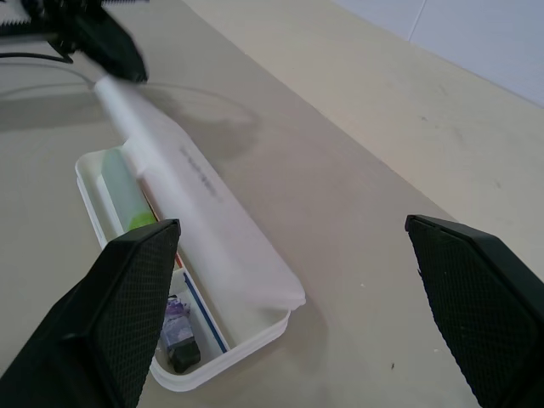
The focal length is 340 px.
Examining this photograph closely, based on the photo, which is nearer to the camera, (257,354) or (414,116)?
(257,354)

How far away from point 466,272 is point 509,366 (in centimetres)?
1.9

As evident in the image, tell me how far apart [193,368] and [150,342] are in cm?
13.1

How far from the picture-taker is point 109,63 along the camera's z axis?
238 mm

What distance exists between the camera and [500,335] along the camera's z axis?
0.06 meters

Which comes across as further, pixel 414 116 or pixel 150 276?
pixel 414 116

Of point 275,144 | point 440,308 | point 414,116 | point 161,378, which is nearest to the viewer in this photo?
point 440,308

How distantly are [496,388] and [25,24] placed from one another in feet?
1.04

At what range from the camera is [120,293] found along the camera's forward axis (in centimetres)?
6.3

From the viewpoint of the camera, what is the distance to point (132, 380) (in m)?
0.07

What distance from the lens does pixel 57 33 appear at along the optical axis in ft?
0.78

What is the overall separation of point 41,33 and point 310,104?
11.56 inches

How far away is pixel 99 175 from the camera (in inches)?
10.57

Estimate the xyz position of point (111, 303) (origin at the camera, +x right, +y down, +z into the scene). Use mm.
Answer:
(-28, 18, 60)

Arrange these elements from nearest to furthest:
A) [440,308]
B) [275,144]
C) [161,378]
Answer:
[440,308]
[161,378]
[275,144]

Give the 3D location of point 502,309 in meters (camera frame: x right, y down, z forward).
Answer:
(0.045, 0.020, 0.063)

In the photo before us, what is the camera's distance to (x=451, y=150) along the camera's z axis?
0.41 m

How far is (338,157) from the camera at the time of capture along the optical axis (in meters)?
0.35

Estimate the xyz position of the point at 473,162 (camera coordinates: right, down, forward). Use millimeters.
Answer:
(242, -47, 391)

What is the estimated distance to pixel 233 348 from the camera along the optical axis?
0.659 feet

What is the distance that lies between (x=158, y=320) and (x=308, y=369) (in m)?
0.14

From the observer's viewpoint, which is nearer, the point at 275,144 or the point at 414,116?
the point at 275,144
